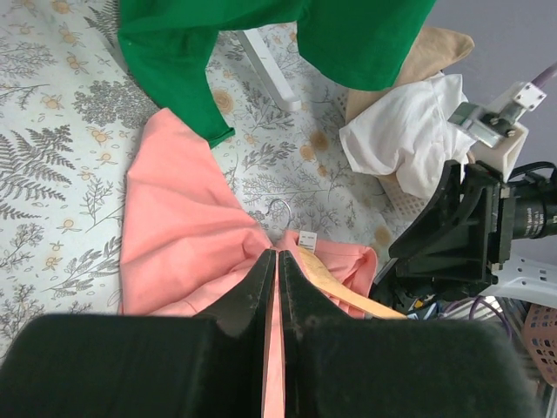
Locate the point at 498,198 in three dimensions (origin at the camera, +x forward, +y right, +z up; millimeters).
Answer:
(293, 190, 13)

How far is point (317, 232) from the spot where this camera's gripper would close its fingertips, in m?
0.386

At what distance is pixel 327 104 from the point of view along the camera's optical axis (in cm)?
62.6

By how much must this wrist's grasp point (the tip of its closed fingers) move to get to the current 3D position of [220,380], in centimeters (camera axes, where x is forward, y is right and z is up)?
(-10.5, -0.4, -0.4)

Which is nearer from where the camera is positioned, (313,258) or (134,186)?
(134,186)

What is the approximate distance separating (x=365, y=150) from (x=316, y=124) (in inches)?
4.97

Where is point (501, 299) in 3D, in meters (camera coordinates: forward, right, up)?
(0.766, 0.506, -0.196)

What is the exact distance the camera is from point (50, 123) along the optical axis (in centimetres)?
37.2

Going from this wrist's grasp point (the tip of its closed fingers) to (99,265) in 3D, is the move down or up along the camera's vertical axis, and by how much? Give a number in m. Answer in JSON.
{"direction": "down", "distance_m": 0.037}

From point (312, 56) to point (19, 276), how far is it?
410 mm

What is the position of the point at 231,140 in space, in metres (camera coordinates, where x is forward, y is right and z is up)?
(0.493, -0.072, 0.106)

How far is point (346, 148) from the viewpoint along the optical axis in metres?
0.522

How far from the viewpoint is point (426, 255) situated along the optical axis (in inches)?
13.33

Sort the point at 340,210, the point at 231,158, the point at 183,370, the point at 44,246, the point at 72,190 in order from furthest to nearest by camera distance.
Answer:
the point at 340,210, the point at 231,158, the point at 72,190, the point at 44,246, the point at 183,370

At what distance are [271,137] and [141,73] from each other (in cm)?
20.4

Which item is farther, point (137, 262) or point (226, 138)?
point (226, 138)

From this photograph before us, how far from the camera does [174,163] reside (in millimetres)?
423

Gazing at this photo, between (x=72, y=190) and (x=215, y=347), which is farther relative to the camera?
(x=72, y=190)

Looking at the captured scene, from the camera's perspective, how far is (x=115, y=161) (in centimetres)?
39.8

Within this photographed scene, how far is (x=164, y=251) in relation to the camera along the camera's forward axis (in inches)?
15.12

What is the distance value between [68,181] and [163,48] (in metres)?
0.215

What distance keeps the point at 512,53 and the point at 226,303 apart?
2.454ft

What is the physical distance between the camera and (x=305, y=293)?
94 millimetres

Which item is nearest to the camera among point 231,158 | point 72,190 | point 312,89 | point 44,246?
point 44,246

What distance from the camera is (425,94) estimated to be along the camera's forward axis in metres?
0.481

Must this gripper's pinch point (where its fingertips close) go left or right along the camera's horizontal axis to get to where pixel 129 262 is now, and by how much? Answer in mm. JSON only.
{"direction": "left", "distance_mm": 162}

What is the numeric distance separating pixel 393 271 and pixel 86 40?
56.1 centimetres
